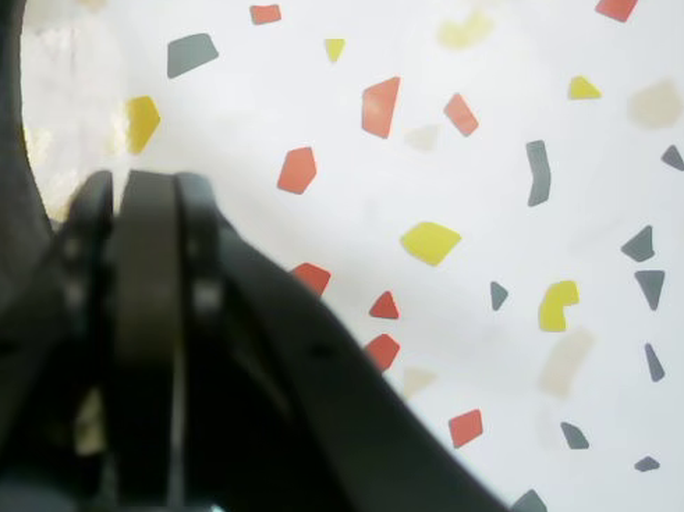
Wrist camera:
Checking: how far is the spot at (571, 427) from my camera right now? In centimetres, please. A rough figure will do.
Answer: 19 cm
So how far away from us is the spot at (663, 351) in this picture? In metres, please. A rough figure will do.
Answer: 0.20 m
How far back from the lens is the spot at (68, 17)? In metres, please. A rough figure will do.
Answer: 0.17 m
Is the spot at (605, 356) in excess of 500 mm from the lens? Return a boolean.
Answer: false
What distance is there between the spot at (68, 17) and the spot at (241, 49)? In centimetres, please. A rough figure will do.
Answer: 4 cm
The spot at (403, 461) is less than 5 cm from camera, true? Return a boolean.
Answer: false
